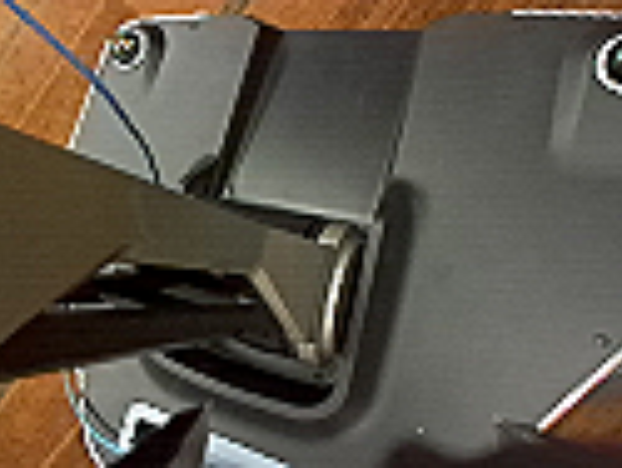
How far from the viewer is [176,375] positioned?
18.35 inches

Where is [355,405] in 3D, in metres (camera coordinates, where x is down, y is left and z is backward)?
(0.141, -0.036, -0.372)

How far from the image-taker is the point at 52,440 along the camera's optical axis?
0.852 m

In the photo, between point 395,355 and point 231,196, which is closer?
point 395,355

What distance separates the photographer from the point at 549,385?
35.3 centimetres

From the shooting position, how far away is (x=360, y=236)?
38.1 centimetres

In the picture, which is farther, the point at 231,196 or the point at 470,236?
the point at 231,196

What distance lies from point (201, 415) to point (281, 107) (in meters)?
0.449

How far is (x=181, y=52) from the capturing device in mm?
529

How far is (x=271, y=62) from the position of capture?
0.527 meters

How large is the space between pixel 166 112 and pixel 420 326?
0.363 meters

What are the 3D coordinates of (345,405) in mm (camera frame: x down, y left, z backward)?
(142, -28, -374)

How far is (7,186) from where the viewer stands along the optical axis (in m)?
0.126

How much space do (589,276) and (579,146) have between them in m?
0.107

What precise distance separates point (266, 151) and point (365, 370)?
0.268 metres

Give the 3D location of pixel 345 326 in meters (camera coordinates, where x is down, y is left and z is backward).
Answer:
(0.075, -0.028, -0.369)

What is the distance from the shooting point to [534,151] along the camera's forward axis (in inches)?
15.42

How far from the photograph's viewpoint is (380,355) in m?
0.378

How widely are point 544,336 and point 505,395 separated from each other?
56 millimetres

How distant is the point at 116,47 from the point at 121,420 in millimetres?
452

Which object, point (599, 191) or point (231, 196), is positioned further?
point (231, 196)
